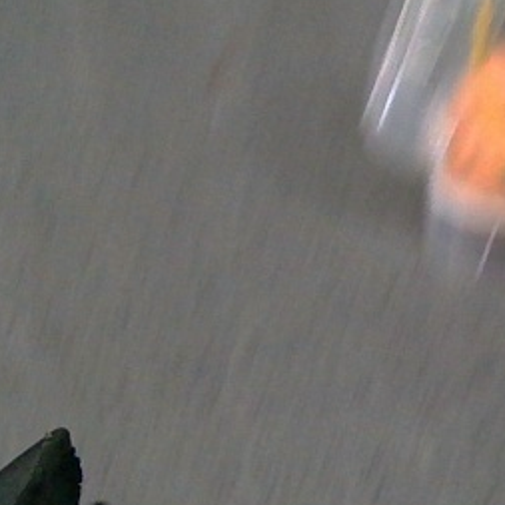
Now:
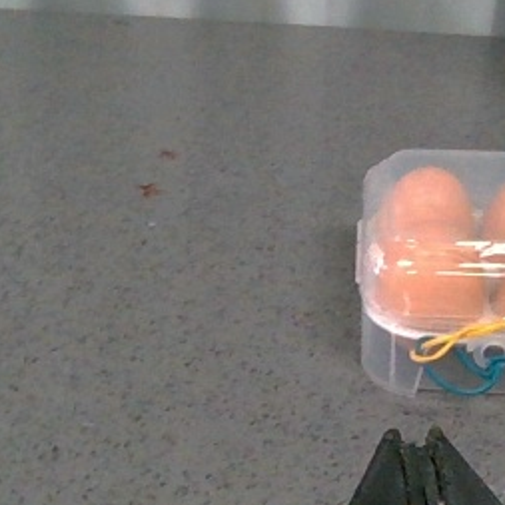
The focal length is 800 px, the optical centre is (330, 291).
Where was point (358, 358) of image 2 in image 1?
[422, 243]
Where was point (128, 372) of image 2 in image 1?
[194, 250]
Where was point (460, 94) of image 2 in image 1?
out of view
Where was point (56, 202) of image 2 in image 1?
[121, 91]
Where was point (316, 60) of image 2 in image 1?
out of view
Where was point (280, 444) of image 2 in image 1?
[344, 321]
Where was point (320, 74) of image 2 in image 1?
out of view
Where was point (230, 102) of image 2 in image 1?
out of view
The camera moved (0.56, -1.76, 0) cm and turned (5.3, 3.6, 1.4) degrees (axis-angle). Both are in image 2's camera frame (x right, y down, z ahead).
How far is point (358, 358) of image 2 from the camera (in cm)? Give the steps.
In image 1: (422, 243)
Lens distortion: small
Without the rotation = (422, 243) rotated by (-5.3, -3.6, -1.4) degrees = (371, 316)
Shift in y = 316 − 358 = -42 px
Pixels from centre = 316 − 291 = 25 px
Depth = (focal length × move down − pixels from centre × move ahead) / shift = (800 × (-1.76) − 25 × 0) / (-42) = (-1408 − 0) / (-42) = -1408 / (-42) = 33.5 cm
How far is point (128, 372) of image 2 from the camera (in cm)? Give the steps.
In image 1: (194, 250)
Lens distortion: small
Without the rotation = (194, 250) rotated by (-5.3, -3.6, -1.4) degrees = (142, 328)
Shift in y = 328 − 372 = -44 px
Pixels from centre = 328 − 291 = 37 px
Depth = (focal length × move down − pixels from centre × move ahead) / shift = (800 × (-1.76) − 37 × 0) / (-44) = (-1408 − 0) / (-44) = -1408 / (-44) = 32.0 cm
